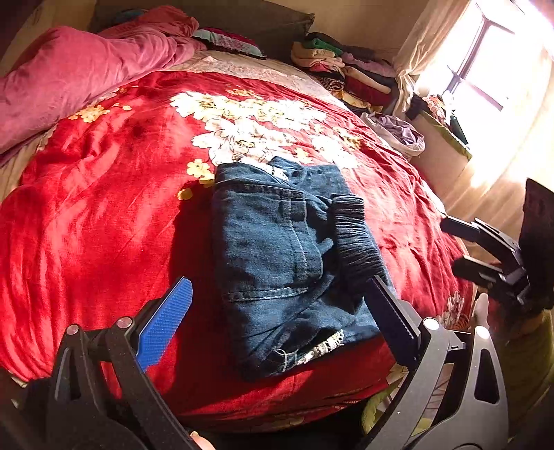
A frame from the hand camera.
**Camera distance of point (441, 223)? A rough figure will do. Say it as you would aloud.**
Seven inches

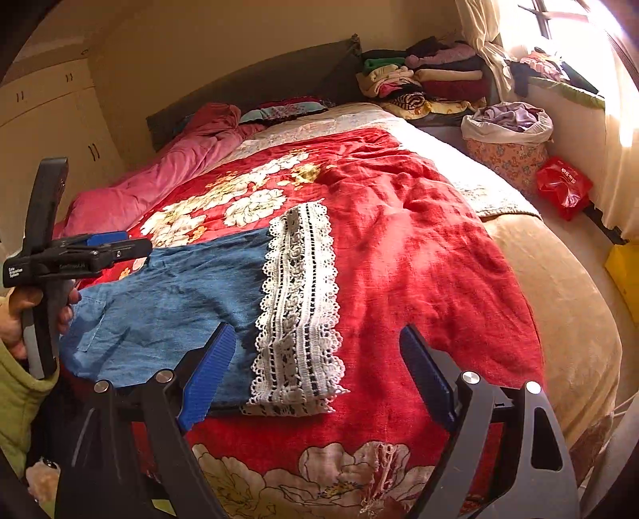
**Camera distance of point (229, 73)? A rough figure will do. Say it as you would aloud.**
Sixty-three inches

